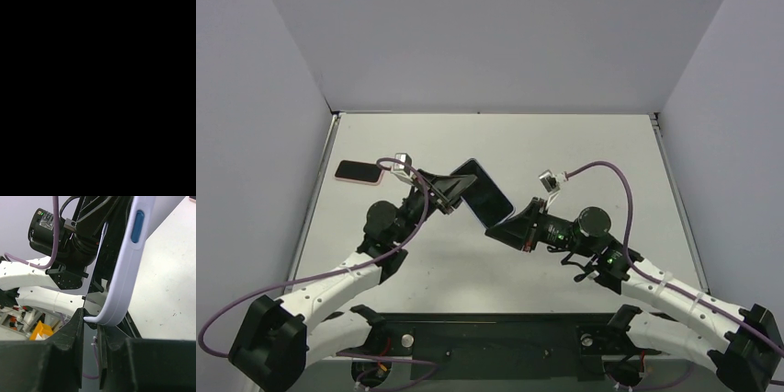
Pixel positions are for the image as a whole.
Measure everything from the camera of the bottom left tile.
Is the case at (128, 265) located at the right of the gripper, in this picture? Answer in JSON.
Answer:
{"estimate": true}
